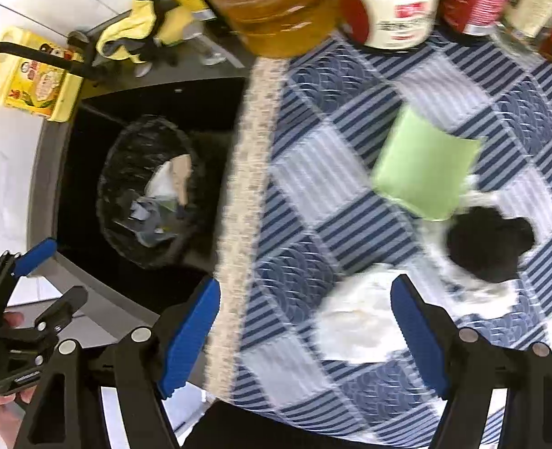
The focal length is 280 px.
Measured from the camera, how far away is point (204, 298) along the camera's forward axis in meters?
0.104

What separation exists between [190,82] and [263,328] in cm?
30.7

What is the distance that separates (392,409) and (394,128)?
0.916 ft

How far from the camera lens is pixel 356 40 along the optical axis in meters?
0.225

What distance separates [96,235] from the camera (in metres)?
0.535

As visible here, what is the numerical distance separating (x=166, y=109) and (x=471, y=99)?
0.437 metres

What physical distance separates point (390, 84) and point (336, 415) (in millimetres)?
349

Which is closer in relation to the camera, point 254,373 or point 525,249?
point 525,249

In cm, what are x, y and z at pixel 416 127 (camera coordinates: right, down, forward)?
(12.2, -8.4, 21.1)

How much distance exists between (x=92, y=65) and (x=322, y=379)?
2.009 feet

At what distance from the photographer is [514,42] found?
0.161 meters

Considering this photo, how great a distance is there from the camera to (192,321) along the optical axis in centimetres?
9.3

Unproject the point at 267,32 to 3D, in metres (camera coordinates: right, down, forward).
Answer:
(-0.013, -0.181, 0.220)

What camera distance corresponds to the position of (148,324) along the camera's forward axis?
335mm

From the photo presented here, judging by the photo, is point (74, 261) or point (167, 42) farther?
point (74, 261)

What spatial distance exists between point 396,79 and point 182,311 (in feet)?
0.868

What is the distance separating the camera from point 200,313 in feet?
0.329

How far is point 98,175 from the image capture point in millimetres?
510

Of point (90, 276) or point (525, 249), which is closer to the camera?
point (525, 249)

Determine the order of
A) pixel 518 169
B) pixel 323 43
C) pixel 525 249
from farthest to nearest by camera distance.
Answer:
pixel 323 43 > pixel 518 169 > pixel 525 249

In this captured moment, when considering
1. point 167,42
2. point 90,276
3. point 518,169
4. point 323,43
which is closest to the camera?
point 518,169

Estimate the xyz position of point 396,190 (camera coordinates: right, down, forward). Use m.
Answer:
(0.097, -0.027, 0.209)

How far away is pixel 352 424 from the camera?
24.1 centimetres
